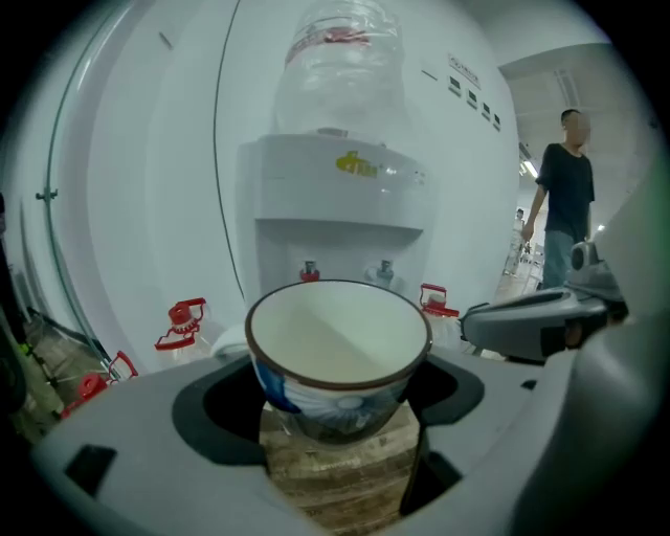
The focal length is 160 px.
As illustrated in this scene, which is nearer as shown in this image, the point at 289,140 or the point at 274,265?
the point at 289,140

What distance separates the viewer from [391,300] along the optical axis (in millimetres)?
104

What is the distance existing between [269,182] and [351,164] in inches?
3.71

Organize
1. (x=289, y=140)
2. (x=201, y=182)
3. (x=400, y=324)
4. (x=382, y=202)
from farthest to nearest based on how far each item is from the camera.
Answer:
(x=201, y=182)
(x=382, y=202)
(x=289, y=140)
(x=400, y=324)

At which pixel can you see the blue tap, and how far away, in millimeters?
(383,272), 214 millimeters

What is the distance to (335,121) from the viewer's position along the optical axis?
23.7cm

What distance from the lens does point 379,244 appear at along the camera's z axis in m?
0.218

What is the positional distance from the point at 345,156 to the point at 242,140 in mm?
354

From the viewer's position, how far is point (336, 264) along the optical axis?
21.5cm

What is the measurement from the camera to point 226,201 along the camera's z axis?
34.8cm

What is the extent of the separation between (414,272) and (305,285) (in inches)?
8.60

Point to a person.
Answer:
[566, 184]

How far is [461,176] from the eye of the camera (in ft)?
1.661

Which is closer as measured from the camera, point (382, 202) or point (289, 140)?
point (289, 140)

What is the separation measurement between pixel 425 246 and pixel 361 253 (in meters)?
0.117

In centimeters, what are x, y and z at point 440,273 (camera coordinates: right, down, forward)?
(46.7, 2.6, 63.3)

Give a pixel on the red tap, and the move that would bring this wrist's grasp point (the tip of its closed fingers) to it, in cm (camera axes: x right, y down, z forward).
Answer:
(309, 274), offset (-4.0, -4.5, 7.7)

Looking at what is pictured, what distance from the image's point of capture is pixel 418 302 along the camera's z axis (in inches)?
22.09

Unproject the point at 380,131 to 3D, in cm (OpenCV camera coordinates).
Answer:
(13.6, -41.8, 38.3)

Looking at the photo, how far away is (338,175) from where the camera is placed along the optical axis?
0.539 ft
